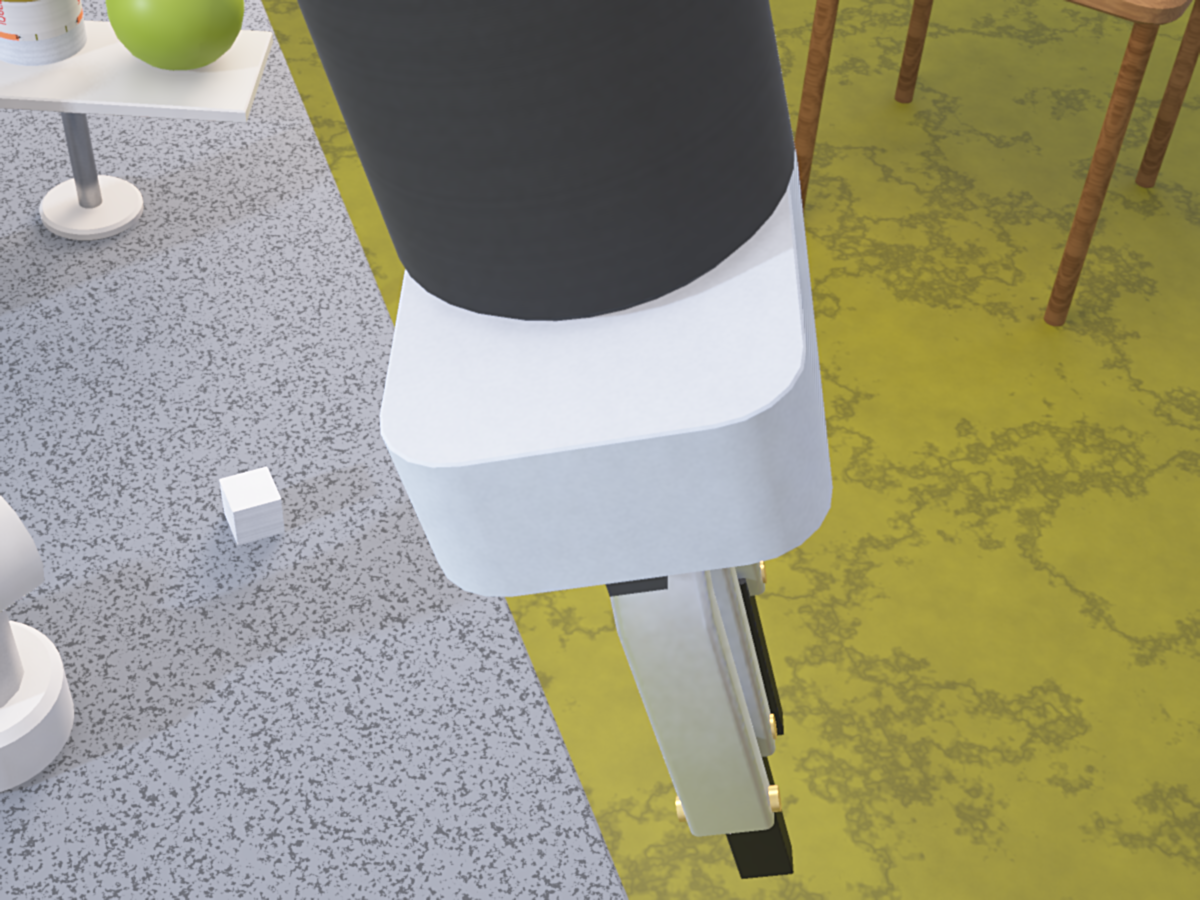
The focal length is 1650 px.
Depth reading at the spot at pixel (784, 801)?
approximately 1573 mm

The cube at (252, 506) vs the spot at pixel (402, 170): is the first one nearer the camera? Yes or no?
no

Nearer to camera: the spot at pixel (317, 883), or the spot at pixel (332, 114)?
the spot at pixel (317, 883)

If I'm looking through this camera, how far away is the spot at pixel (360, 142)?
approximately 212 mm

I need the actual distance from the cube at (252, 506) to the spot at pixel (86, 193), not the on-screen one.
approximately 281 mm

